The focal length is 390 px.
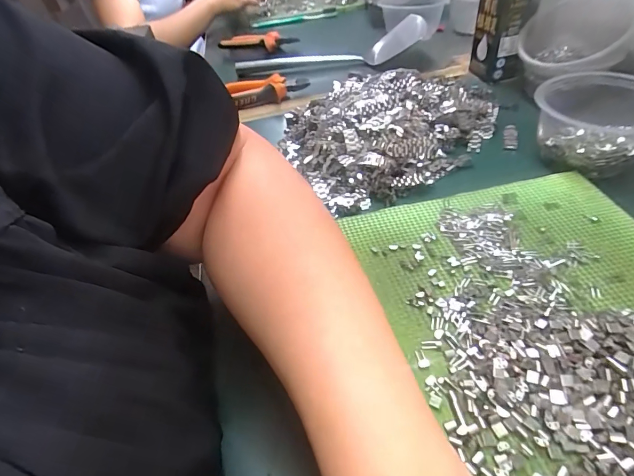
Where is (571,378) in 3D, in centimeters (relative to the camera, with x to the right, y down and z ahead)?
(14.4, 7.9, 21.8)

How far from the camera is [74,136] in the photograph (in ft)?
0.56

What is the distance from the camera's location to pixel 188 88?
0.651 ft

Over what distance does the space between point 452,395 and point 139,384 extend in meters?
0.17

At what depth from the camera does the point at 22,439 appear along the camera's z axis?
0.13m

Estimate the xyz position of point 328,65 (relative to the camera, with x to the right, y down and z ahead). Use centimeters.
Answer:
(1.9, -29.2, 65.2)

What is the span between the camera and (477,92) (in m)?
0.51

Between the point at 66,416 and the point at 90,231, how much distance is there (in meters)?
0.08

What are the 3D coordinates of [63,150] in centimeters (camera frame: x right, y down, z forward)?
(-11.0, -3.8, 16.8)

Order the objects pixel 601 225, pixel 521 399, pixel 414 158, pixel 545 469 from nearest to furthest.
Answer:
pixel 545 469 < pixel 521 399 < pixel 601 225 < pixel 414 158

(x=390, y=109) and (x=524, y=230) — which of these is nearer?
(x=524, y=230)

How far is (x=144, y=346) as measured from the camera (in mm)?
172

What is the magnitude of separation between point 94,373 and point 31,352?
23mm

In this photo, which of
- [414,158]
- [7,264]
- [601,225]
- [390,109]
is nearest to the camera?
[7,264]

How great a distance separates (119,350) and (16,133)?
0.320 ft

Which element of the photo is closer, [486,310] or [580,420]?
[580,420]

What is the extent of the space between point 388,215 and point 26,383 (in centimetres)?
27.7

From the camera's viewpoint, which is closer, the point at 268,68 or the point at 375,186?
the point at 375,186

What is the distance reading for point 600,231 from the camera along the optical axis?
306 mm

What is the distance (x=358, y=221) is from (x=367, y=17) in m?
0.71

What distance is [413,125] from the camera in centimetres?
42.0

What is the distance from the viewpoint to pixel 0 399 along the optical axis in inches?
5.09

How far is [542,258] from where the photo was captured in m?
0.29
